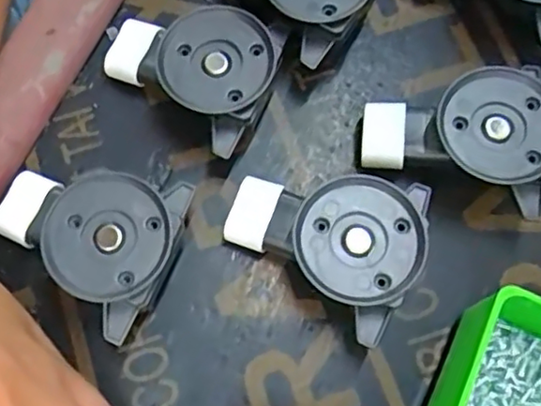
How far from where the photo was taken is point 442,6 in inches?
10.59

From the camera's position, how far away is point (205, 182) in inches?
9.59

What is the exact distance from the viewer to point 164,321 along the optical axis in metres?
0.228

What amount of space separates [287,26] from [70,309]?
133 millimetres

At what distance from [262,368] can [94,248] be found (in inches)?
2.85

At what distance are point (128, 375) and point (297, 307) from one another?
0.065 m

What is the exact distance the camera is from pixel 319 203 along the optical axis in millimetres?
213

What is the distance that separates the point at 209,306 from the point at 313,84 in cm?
9.8

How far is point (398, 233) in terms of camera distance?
21.5cm

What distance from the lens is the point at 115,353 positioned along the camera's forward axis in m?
0.224

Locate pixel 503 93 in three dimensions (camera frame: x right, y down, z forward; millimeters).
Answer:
(82, -39, 229)

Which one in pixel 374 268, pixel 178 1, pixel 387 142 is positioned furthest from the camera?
pixel 178 1

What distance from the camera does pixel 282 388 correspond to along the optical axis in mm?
224

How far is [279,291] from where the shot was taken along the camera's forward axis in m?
0.232

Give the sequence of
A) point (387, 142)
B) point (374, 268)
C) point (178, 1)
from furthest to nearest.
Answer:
point (178, 1) → point (387, 142) → point (374, 268)

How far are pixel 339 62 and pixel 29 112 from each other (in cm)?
12.4

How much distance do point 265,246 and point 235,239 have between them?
0.011m

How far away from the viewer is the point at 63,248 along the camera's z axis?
0.205m

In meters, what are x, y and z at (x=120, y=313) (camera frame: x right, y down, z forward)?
(-0.050, 0.037, 0.208)

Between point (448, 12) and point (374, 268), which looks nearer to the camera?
point (374, 268)

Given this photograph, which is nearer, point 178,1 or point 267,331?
point 267,331

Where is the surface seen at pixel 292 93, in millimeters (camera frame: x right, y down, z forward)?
(9, -45, 256)

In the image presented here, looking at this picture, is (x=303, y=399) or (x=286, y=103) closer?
(x=303, y=399)
